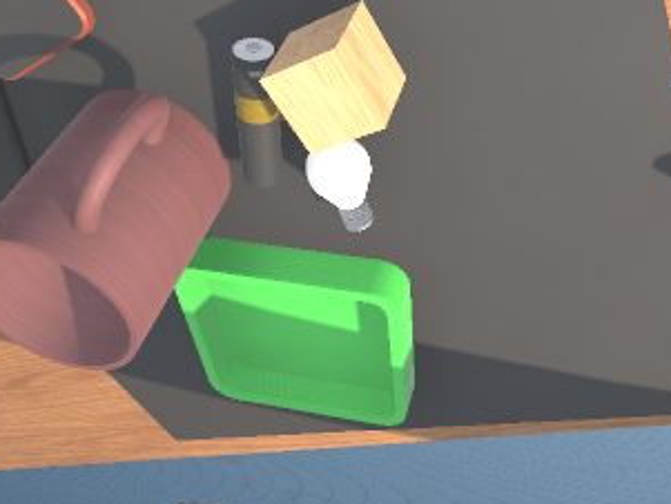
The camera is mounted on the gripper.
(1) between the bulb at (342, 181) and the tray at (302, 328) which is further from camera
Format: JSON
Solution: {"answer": "tray"}
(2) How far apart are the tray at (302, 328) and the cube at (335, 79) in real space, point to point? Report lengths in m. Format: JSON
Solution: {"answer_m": 0.198}
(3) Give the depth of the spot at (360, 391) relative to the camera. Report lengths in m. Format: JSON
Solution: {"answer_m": 0.475}
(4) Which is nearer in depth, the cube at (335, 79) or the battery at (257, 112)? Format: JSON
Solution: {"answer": "cube"}
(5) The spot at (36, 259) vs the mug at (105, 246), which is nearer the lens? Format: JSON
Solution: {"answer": "mug at (105, 246)"}
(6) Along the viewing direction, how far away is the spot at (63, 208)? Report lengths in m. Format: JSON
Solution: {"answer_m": 0.314}
